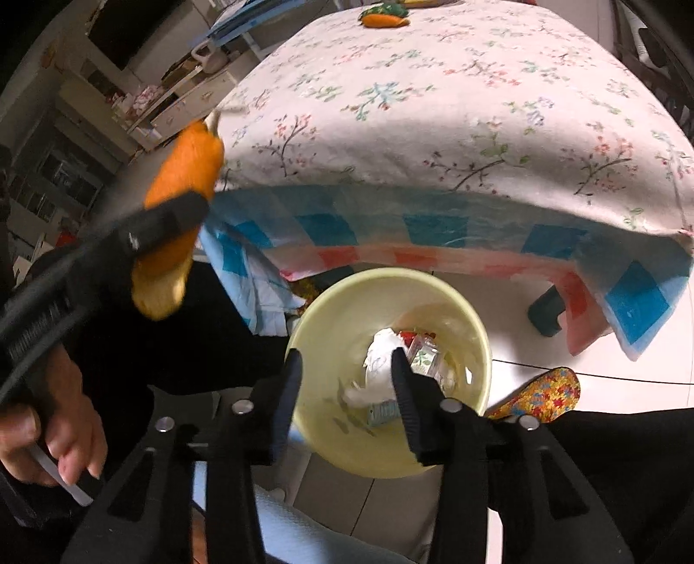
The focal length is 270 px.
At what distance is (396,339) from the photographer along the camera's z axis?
1.444ft

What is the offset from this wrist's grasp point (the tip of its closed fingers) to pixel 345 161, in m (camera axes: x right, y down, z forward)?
(-0.002, -0.117, 0.023)

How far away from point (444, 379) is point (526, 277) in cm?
20.1

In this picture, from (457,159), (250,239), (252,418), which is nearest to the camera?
(252,418)

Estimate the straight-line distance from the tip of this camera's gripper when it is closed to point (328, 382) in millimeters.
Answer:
240

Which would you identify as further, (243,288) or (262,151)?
(243,288)

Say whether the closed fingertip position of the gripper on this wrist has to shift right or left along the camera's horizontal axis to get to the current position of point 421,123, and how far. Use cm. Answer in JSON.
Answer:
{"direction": "right", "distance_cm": 3.8}

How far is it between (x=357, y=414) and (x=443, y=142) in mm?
371

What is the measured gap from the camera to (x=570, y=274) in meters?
0.22

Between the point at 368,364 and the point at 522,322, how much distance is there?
0.985 ft

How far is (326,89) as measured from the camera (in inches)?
6.18

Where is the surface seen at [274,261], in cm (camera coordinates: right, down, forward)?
(-10.2, -4.2, 36.7)

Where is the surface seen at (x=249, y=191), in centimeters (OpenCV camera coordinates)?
(-8.8, -9.0, 21.7)

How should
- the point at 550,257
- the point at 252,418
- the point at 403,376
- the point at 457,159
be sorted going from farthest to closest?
1. the point at 550,257
2. the point at 457,159
3. the point at 403,376
4. the point at 252,418

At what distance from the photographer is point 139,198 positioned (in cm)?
154.4

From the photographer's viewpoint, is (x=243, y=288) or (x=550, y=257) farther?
(x=243, y=288)

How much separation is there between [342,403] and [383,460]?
127 mm

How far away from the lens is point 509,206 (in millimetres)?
150

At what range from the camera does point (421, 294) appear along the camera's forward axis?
304mm

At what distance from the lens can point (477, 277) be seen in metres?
0.48

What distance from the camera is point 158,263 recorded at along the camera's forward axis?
0.09 meters

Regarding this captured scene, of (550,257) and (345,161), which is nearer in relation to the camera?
(345,161)

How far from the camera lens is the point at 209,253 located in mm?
287

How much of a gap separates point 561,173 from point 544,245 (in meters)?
0.10

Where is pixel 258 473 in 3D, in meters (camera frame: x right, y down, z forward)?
(-0.199, 0.409, 0.474)

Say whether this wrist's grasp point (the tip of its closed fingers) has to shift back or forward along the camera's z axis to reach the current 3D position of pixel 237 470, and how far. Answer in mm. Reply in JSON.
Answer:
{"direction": "back", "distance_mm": 78}

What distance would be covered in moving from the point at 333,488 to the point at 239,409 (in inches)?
19.59
